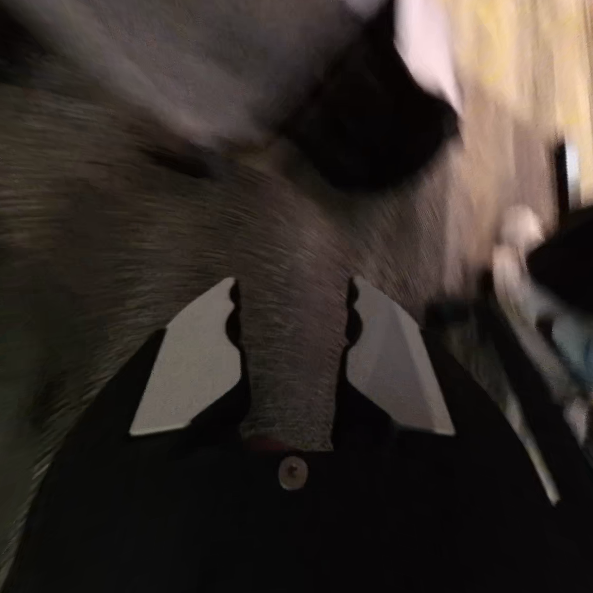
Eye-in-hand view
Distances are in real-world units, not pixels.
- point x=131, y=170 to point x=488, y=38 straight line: 0.996 meters
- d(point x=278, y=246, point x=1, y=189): 0.301 meters
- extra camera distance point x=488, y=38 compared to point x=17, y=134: 0.429 meters
